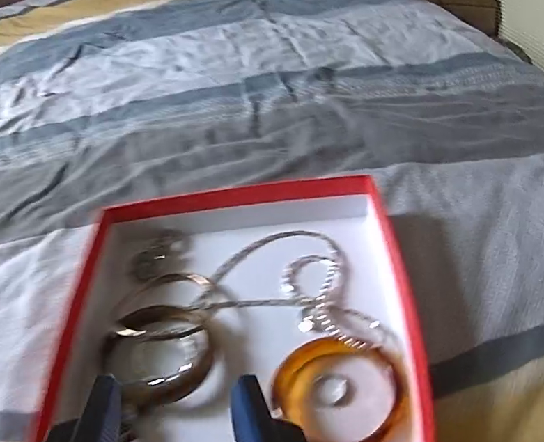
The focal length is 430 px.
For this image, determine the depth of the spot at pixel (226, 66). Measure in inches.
24.0
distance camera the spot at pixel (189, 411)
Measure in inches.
8.8
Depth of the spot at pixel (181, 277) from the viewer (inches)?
11.6
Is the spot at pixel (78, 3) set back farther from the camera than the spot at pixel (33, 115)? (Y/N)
Y.
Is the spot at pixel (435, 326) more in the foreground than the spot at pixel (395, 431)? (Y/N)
N.
